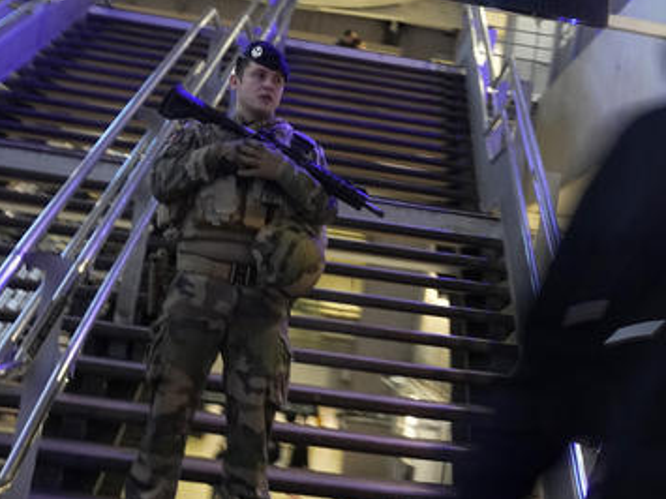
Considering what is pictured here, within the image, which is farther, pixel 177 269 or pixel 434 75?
pixel 434 75

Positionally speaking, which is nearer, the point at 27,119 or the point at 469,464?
the point at 469,464

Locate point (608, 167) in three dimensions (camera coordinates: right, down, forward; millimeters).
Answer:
(346, -102, 1191)

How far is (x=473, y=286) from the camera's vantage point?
6219mm

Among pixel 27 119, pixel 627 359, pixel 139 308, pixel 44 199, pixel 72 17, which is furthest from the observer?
pixel 72 17

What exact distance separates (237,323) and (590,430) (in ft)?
8.83

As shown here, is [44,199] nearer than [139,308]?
No

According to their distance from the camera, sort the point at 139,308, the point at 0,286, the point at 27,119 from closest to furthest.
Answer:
1. the point at 0,286
2. the point at 139,308
3. the point at 27,119

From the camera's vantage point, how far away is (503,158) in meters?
7.22

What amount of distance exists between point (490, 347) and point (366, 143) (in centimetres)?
353

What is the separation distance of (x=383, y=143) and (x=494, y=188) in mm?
1544

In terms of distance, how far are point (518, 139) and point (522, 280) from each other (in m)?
1.73

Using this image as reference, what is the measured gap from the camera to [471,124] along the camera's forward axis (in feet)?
30.6

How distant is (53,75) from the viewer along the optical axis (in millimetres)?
9254

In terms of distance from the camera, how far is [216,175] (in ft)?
12.3

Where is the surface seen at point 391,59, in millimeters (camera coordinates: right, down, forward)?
(672, -2206, 11167)

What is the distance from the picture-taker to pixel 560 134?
9619 millimetres

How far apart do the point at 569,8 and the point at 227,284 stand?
2274mm

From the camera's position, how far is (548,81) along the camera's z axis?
10910mm

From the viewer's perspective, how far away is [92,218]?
439 centimetres

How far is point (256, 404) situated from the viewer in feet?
12.1

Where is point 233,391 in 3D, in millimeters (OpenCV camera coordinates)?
(-360, 519, 3704)

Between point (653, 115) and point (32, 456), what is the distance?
3.27 m
